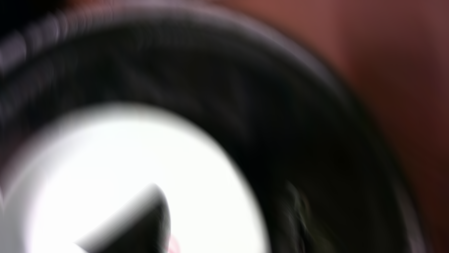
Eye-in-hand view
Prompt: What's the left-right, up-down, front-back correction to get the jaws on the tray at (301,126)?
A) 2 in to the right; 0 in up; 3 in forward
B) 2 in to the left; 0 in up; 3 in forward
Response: A)

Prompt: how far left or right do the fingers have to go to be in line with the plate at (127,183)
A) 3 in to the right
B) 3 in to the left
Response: B)

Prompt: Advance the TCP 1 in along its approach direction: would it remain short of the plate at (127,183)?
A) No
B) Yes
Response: B)

